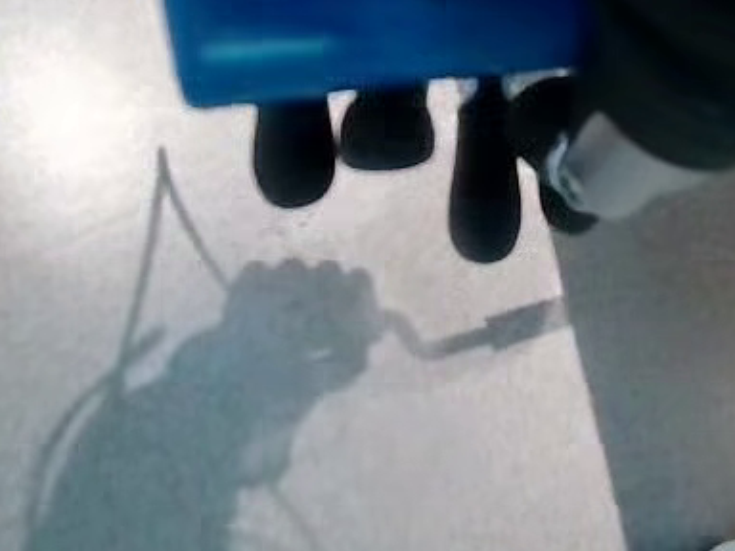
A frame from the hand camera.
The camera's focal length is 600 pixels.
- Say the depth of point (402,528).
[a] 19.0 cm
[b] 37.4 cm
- b
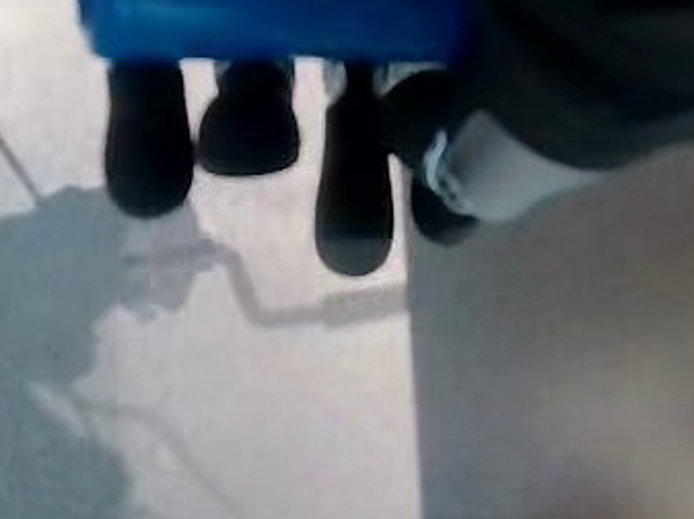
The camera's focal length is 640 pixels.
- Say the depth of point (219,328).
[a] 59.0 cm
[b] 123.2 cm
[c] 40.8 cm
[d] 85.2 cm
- c
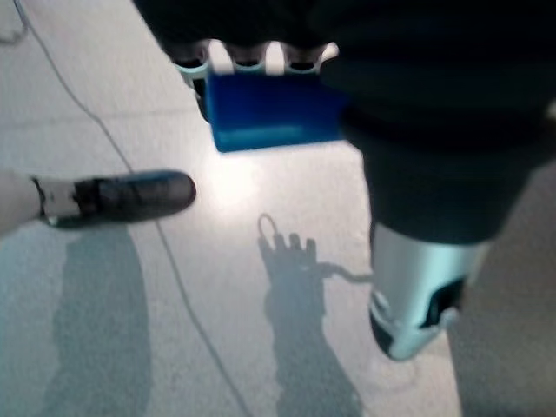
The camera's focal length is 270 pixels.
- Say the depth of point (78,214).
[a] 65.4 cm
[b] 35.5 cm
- b
